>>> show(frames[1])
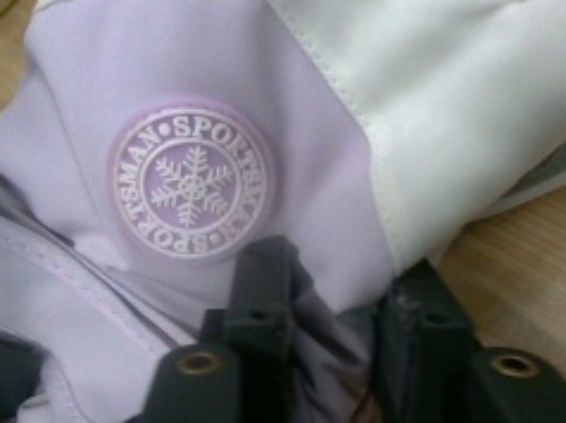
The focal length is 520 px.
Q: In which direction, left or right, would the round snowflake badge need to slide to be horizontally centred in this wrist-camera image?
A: right
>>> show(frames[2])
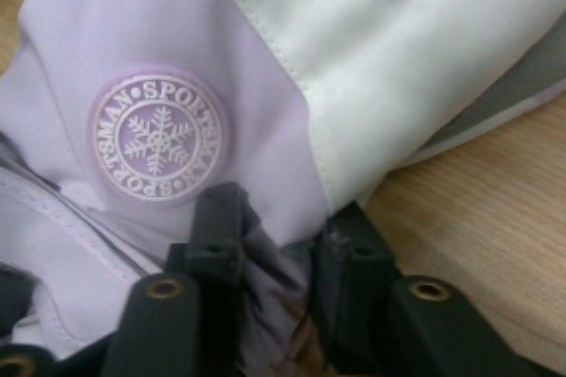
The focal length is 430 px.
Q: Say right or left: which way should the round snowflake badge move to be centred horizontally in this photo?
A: right
